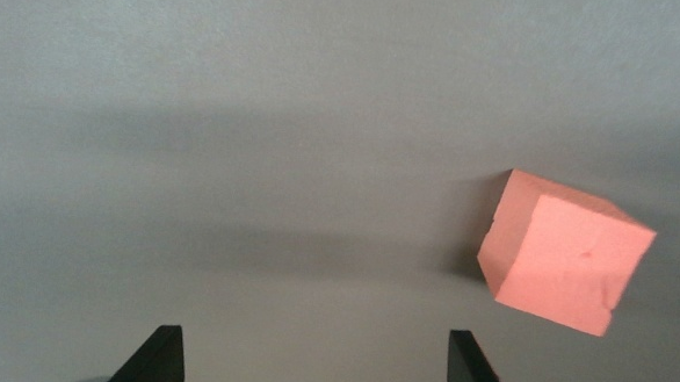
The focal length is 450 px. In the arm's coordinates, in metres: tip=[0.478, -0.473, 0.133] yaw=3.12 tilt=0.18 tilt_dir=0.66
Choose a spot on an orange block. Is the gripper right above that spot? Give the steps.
Orange block: at (563, 250)
Spot straight below the gripper: (358, 236)
Gap right in the picture: about 0.111 m
Gap up in the picture: about 0.014 m (measured in the arm's xy plane; from this camera angle, the point appears below the landing spot)
Picture right, in the arm's axes = (cos(yaw), sin(yaw)) = (cos(3.12), sin(3.12)) = (-1.000, 0.022)
Picture up, in the arm's axes = (-sin(yaw), cos(yaw)) = (-0.022, -1.000)
Move = gap right * picture right + gap up * picture up = 0.111 * (-1.000, 0.022) + 0.014 * (-0.022, -1.000) = (-0.111, -0.012) m
Goal = tip + move = (0.478, -0.473) + (-0.111, -0.012) = (0.367, -0.485) m
Length of the move = sqrt((-0.111)^2 + (-0.012)^2) = 0.112 m
Lined up (within 0.02 m)? 0.112 >= 0.02, so no
